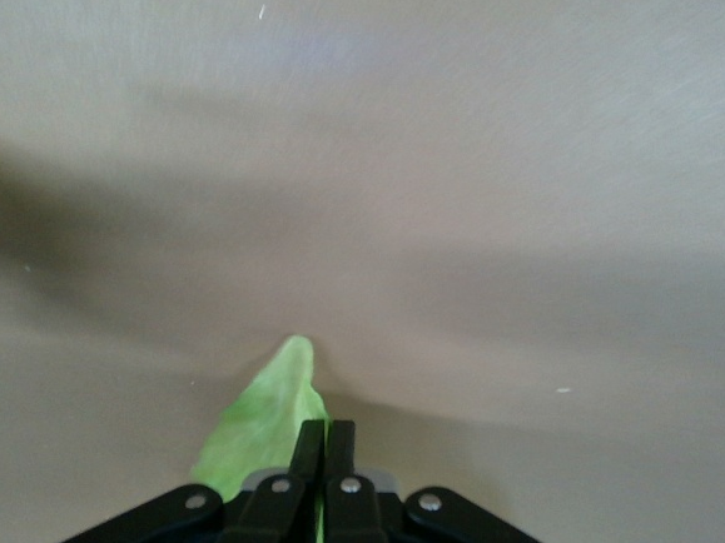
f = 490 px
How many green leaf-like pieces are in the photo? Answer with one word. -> One
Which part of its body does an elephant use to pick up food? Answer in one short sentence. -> An elephant picks up food with its trunk.
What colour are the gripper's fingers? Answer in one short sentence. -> The gripper's fingers are black.
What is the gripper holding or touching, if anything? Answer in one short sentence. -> The gripper is holding a green piece that looks like a leaf.
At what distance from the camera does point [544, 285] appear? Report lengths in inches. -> 6.4
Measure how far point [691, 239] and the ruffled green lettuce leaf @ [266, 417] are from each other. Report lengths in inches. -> 6.2
